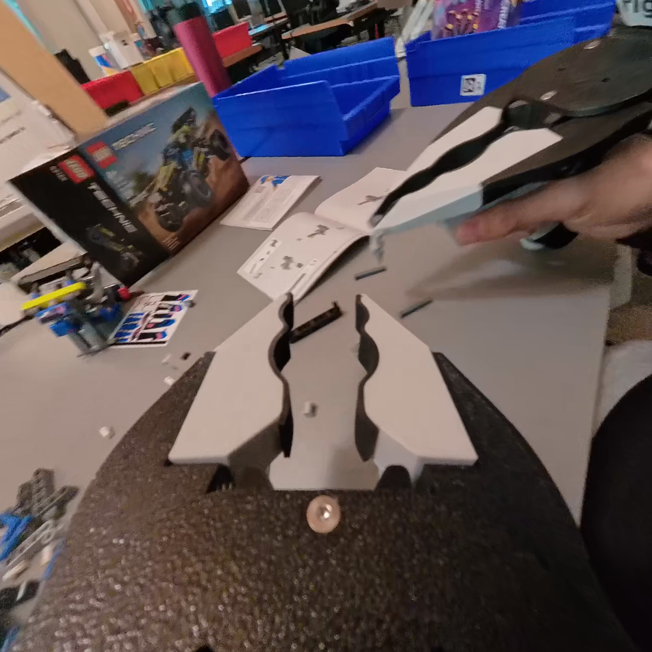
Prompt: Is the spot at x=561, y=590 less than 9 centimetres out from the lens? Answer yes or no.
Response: Yes.

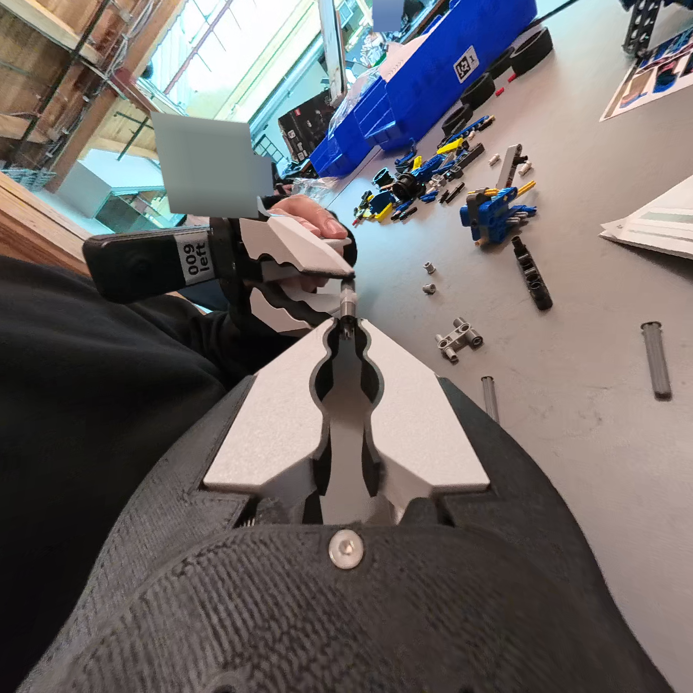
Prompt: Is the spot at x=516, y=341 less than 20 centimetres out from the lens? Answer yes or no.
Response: Yes.

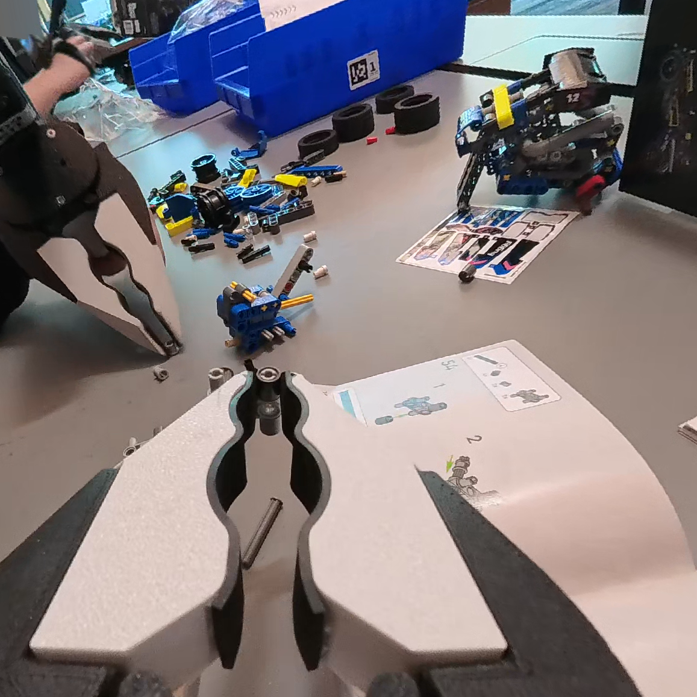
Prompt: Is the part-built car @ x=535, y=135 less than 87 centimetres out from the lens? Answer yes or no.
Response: Yes.

